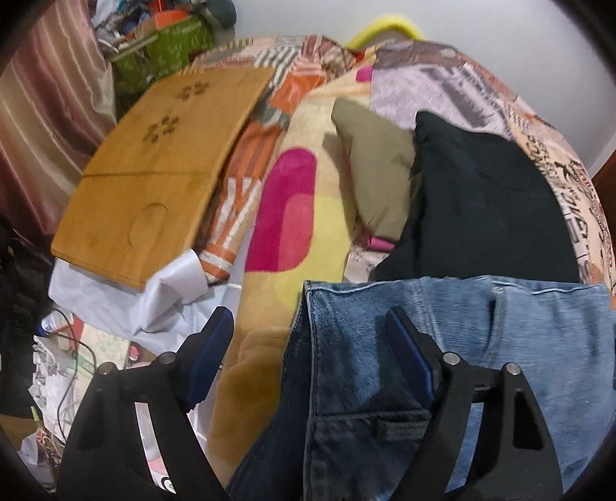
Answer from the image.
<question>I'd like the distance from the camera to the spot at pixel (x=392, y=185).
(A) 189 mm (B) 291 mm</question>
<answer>A</answer>
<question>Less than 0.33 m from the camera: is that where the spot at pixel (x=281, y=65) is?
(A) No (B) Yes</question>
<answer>A</answer>
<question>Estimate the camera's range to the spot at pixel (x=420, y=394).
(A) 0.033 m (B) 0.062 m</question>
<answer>B</answer>
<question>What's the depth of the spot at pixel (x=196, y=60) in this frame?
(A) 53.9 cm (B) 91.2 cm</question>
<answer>A</answer>
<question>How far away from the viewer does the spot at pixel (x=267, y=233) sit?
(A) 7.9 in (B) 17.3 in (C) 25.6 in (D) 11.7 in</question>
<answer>A</answer>
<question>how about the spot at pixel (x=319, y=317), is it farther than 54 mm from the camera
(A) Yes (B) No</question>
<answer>A</answer>
